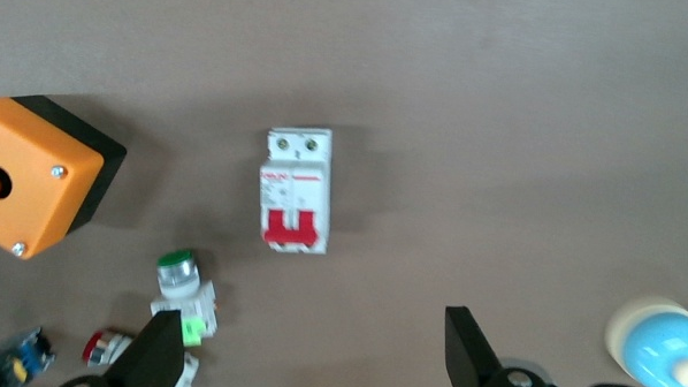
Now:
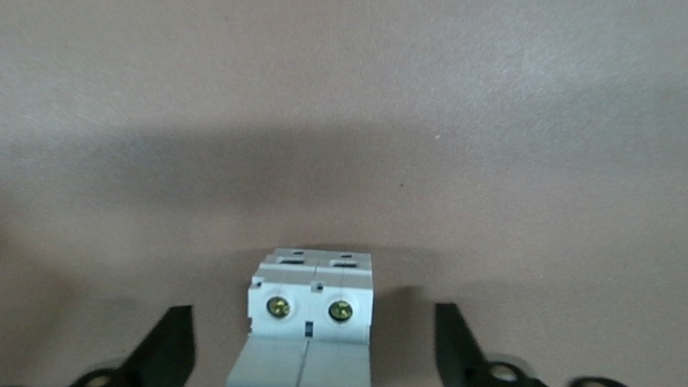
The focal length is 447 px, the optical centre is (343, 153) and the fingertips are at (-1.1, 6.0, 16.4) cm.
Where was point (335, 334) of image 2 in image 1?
[309, 156]
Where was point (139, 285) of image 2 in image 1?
[205, 146]
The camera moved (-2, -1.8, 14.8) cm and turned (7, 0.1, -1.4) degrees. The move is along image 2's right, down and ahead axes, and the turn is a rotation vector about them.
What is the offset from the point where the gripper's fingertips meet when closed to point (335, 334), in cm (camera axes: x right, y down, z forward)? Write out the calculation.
Same point in image 1: (309, 156)
Lens distortion: small
With the camera's turn undone = (309, 156) rotated by (-7, -0.1, 1.4) degrees = (307, 210)
Parallax in y = 210 - 334 = -124 px
Pixels from centre = 210 - 153 = 57 px
Depth = (focal length · move down - pixels from centre · move ahead) / parallax = (447 · (-1.8) - 57 · 14.8) / (-124) = (-804.6 - 843.6) / (-124) = -1648.2 / (-124) = 13.3 cm
Right of the camera = (x - centre x) · depth / focal length = (335 - 343) · 13.3 / 447 = -0.2 cm
Down from the camera = (y - centre y) · depth / focal length = (334 - 153) · 13.3 / 447 = 5.4 cm
From the fingertips = (right, down, depth) - fingertips = (-0.2, 5.4, 13.3) - (-1.1, 6.0, 16.4) = (0.9, -0.6, -3.1) cm
Between the fingers? maybe
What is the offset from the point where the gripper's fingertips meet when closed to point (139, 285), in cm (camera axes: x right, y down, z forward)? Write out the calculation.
Same point in image 1: (205, 146)
Lens distortion: small
With the camera's turn undone = (205, 146) rotated by (-7, -0.1, 1.4) degrees = (203, 197)
Parallax in y = 197 - 285 = -88 px
Pixels from centre = 197 - 153 = 44 px
Depth = (focal length · move down - pixels from centre · move ahead) / parallax = (447 · (-1.8) - 44 · 14.8) / (-88) = (-804.6 - 651.2) / (-88) = -1455.8 / (-88) = 16.5 cm
Right of the camera = (x - centre x) · depth / focal length = (139 - 343) · 16.5 / 447 = -7.5 cm
Down from the camera = (y - centre y) · depth / focal length = (285 - 153) · 16.5 / 447 = 4.9 cm
From the fingertips = (right, down, depth) - fingertips = (-7.5, 4.9, 16.5) - (-1.1, 6.0, 16.4) = (-6.4, -1.1, 0.1) cm
Between the fingers? no
